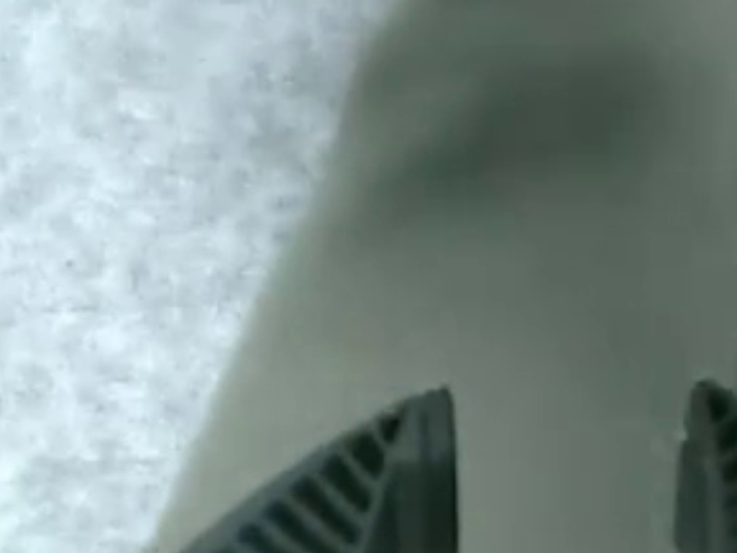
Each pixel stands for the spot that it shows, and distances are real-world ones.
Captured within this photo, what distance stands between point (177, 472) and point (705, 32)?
130 mm

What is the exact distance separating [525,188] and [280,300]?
0.173 ft

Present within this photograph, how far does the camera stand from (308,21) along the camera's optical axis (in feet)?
0.72

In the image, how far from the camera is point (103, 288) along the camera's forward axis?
23.9 cm

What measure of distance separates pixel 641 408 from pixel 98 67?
0.13m

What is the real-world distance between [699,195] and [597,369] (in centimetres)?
3.5

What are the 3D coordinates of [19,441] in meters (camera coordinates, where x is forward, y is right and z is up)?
(0.247, -0.070, -0.033)

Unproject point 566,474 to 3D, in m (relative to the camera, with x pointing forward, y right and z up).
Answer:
(0.202, 0.035, -0.035)

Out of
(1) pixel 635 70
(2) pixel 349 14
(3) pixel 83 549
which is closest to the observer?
(1) pixel 635 70

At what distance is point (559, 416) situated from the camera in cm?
20.2

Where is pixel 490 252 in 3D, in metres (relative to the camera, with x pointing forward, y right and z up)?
(0.207, 0.022, 0.004)

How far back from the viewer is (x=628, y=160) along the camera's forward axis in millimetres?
197

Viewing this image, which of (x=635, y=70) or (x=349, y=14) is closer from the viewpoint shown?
(x=635, y=70)

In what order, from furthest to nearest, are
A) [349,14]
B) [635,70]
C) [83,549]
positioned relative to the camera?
[83,549], [349,14], [635,70]

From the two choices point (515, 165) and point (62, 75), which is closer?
point (515, 165)

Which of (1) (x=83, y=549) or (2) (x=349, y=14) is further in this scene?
(1) (x=83, y=549)

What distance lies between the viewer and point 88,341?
0.24 metres

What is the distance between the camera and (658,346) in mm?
195

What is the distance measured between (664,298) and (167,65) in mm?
108

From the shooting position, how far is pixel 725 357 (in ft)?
0.62

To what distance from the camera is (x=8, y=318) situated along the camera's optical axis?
24.8cm

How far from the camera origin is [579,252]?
200 millimetres

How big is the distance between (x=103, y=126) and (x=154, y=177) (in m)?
0.02
